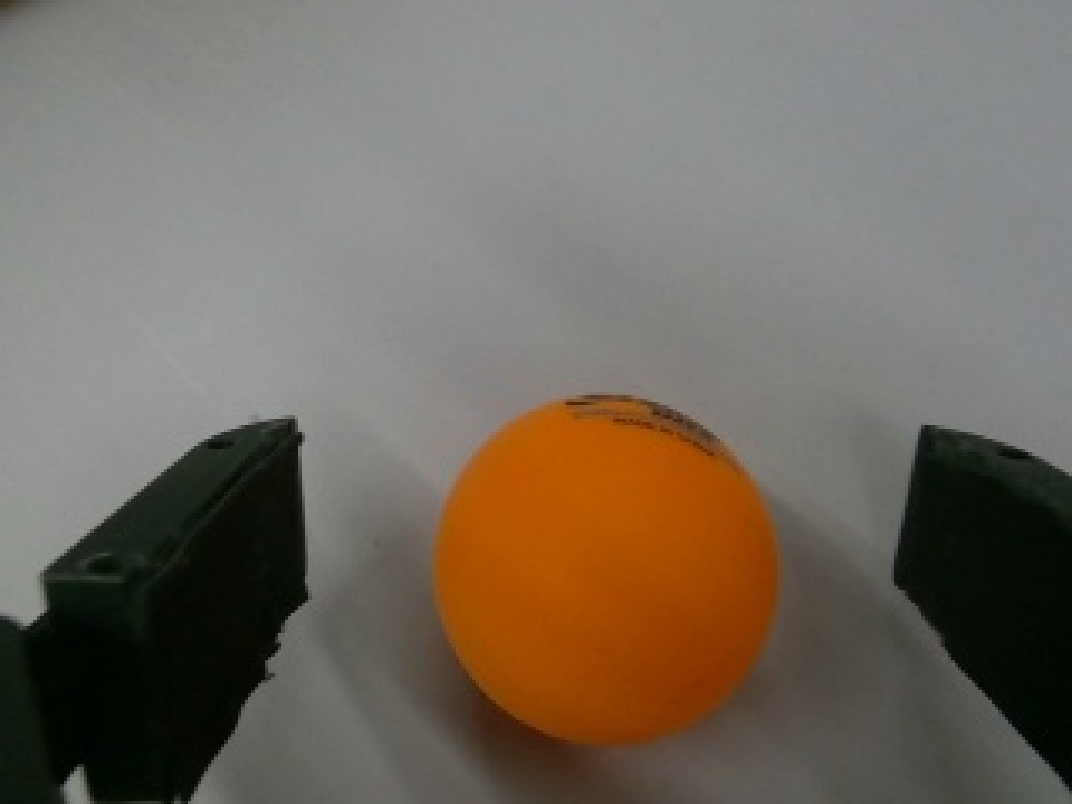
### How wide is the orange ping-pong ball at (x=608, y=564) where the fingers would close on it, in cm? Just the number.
3.8

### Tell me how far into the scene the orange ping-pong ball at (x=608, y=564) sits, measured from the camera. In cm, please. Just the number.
7.4

